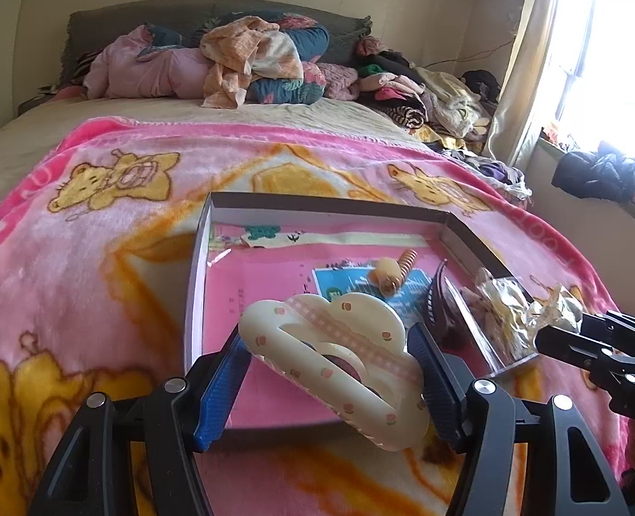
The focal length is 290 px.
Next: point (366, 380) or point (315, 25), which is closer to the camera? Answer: point (366, 380)
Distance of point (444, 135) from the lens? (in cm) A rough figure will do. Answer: 151
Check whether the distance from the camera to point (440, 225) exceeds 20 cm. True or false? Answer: true
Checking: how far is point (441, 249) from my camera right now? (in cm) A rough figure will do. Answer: 34
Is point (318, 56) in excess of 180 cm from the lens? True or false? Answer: false
